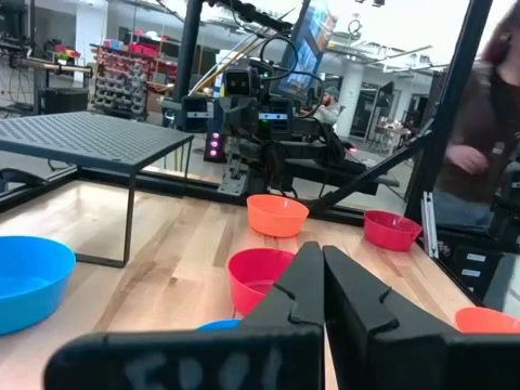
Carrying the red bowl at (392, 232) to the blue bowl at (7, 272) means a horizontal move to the left in the frame.
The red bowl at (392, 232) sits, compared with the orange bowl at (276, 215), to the right in the photo.
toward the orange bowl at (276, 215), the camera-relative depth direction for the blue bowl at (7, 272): farther
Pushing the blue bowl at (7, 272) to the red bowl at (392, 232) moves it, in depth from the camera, farther
